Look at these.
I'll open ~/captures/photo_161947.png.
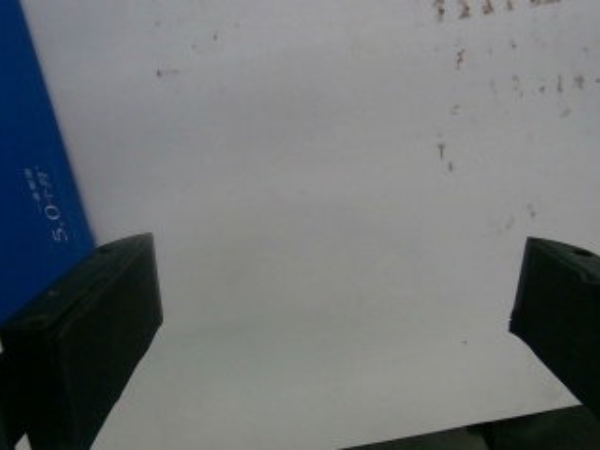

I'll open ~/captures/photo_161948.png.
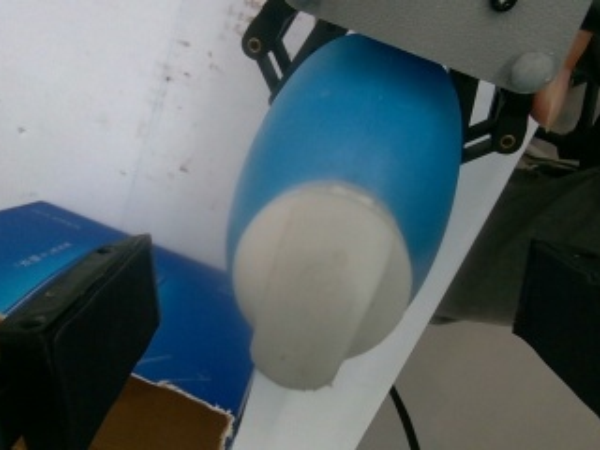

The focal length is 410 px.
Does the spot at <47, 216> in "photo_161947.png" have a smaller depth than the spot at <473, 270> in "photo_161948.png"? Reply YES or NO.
YES
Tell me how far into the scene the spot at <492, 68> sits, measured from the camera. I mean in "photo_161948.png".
approximately 9.5 cm
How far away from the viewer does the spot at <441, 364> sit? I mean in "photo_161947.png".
approximately 23.2 cm
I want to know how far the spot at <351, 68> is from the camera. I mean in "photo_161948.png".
approximately 10.5 cm
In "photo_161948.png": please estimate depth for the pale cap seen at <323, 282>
approximately 7.0 cm
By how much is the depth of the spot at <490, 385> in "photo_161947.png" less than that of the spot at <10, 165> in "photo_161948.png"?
14.1 cm
